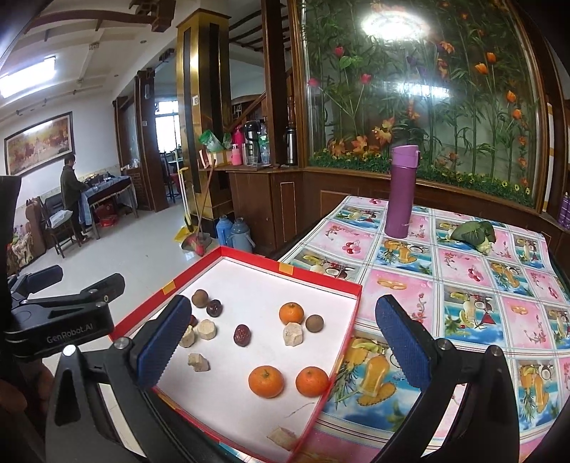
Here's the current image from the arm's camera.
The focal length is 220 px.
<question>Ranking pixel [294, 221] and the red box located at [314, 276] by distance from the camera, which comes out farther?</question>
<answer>pixel [294, 221]</answer>
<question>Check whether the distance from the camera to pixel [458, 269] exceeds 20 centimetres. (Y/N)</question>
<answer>Y</answer>
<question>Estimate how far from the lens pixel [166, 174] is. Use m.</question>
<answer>3.498</answer>
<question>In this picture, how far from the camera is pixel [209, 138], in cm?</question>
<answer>173.9</answer>
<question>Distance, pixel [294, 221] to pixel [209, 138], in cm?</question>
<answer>105.6</answer>
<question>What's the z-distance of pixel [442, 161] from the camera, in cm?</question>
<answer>105.7</answer>
